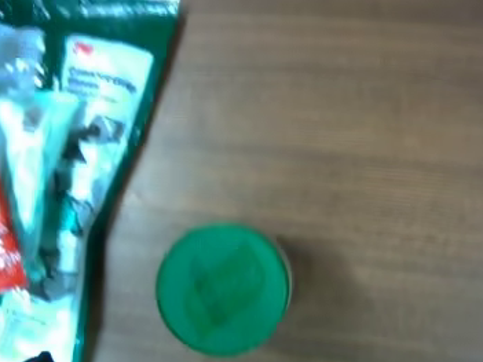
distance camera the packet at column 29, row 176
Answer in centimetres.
About 27.8 centimetres.
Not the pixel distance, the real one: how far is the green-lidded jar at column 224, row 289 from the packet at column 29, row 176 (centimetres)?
About 15.4 centimetres.
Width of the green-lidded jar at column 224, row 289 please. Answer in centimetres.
About 6.5 centimetres.
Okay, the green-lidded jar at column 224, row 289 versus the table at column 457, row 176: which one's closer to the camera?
The green-lidded jar.
